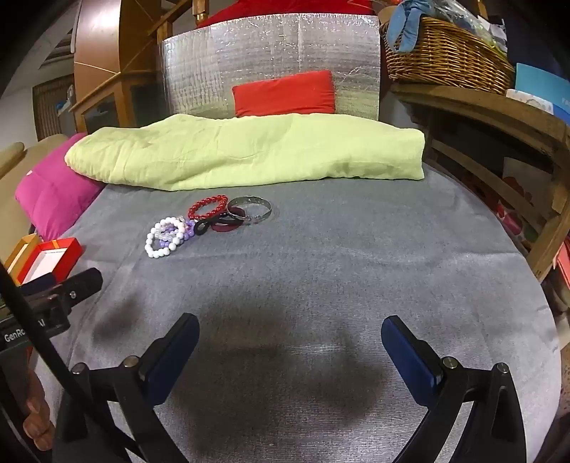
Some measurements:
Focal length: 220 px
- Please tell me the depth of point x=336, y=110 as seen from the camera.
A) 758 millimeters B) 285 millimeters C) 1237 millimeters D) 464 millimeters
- A) 758 millimeters
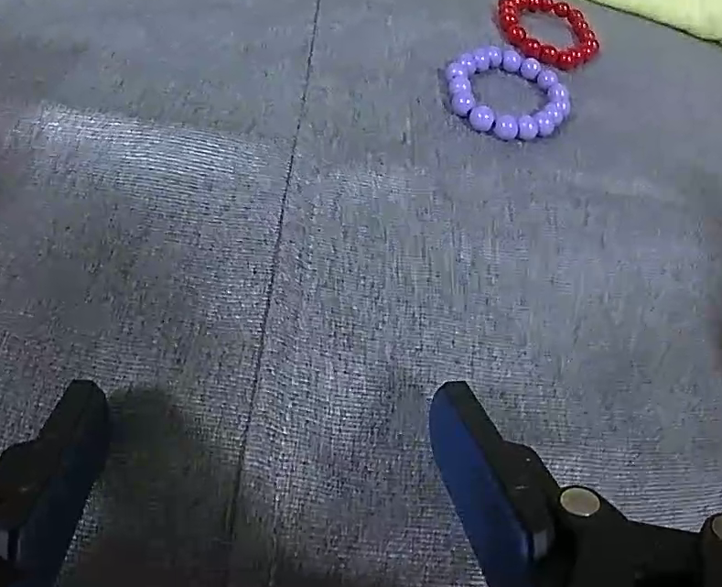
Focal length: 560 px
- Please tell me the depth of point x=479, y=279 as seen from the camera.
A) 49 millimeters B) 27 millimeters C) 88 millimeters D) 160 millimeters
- D) 160 millimeters
